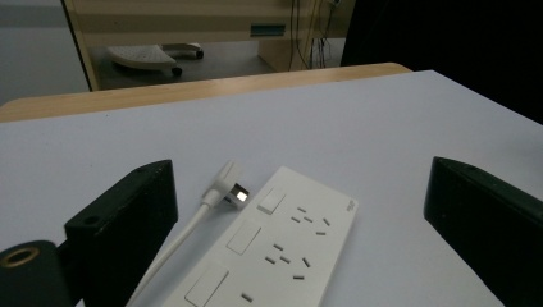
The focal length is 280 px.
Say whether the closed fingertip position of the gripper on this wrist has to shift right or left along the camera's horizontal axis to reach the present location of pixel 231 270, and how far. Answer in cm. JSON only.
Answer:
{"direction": "left", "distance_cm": 3.8}

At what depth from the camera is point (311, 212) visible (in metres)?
0.242

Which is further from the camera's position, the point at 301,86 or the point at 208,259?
the point at 301,86

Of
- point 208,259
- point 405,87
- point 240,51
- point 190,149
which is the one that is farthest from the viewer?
point 240,51

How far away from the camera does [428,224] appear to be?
28.1 cm

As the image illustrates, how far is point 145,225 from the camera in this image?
76 millimetres

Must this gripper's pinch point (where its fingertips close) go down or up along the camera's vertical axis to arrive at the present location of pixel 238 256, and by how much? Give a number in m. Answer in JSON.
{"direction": "down", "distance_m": 0.067}

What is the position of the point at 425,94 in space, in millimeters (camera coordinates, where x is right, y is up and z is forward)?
(301, 117, 540)

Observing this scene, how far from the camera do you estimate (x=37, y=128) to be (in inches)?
12.31

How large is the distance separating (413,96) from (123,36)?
1.234m

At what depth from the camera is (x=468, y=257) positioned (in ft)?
0.256

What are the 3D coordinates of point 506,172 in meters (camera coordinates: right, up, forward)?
(0.317, -0.025, 0.372)

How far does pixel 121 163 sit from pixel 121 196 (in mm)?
248

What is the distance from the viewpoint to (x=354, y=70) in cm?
63.4

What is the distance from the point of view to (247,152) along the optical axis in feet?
1.084

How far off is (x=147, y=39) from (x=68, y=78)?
14.90 inches

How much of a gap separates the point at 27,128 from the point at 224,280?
0.972ft

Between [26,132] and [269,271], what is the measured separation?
31.1cm

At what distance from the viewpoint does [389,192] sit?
0.311 m

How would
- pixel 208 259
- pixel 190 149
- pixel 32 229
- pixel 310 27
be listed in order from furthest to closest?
pixel 310 27 > pixel 190 149 > pixel 32 229 > pixel 208 259

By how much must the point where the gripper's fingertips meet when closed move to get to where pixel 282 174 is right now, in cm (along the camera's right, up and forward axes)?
(0.1, -1.3, 16.0)

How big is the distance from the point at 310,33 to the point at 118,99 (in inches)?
57.75

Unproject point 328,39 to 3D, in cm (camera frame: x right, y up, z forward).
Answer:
(35.9, 72.8, 175.7)

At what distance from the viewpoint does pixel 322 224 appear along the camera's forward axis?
23.4 cm

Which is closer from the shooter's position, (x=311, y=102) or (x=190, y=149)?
(x=190, y=149)

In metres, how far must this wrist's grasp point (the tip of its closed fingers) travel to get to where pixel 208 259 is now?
0.120
